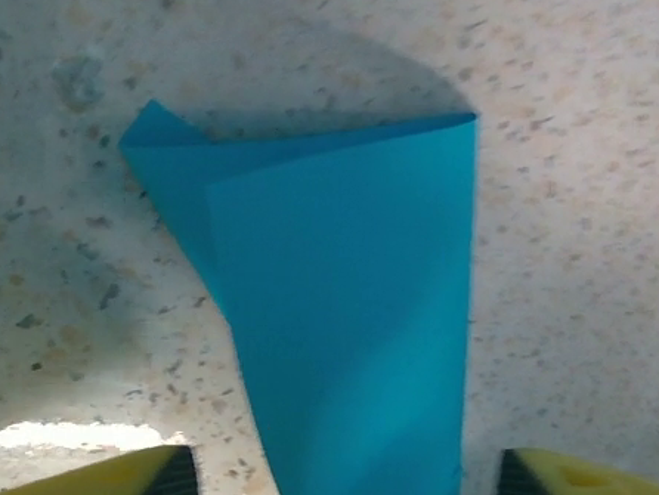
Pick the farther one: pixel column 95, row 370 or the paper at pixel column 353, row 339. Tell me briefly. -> The paper at pixel column 353, row 339 is more distant.
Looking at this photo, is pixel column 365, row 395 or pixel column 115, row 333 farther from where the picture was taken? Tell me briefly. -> The more distant is pixel column 365, row 395.
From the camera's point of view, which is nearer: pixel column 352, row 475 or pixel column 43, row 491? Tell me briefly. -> Pixel column 43, row 491 sits closer.
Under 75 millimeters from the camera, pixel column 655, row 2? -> Nope.
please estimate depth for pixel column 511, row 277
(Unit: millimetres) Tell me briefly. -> Approximately 162 millimeters.
